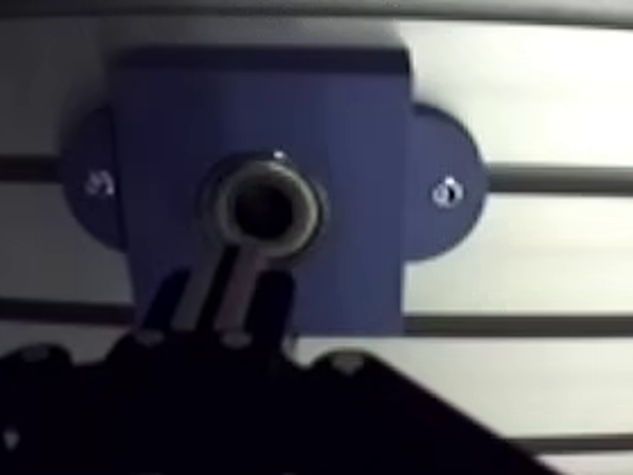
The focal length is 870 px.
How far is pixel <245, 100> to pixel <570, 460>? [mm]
175 mm
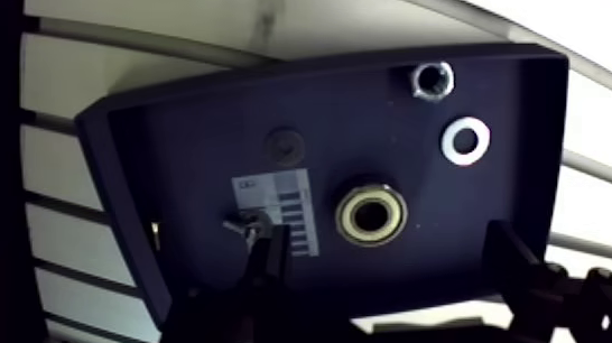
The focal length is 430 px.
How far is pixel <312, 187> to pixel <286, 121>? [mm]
35 mm
